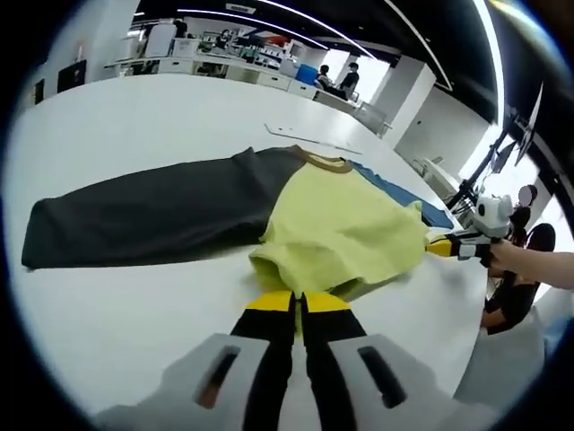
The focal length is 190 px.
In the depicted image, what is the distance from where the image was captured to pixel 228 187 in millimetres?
200

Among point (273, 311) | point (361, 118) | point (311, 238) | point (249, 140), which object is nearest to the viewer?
point (273, 311)

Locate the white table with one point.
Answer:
(126,126)

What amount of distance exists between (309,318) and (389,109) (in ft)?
15.19

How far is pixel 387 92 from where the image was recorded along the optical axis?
3.40 m

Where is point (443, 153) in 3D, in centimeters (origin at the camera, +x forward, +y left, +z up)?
(347.6, -365.8, 140.6)

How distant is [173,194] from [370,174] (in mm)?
387

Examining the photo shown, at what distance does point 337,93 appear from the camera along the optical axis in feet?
7.74

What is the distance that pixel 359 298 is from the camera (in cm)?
16.7

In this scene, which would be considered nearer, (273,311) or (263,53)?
(273,311)

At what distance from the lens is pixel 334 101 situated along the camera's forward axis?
2.44 metres

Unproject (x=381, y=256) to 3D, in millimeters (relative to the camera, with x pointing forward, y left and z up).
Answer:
(195, -97, -52)

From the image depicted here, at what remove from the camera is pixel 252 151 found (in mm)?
255

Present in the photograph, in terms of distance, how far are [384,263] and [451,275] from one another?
0.24m

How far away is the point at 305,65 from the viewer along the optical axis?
1965mm

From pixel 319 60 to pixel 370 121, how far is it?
4.64m

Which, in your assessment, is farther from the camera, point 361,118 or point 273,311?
point 361,118

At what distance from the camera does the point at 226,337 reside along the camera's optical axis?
0.197 ft
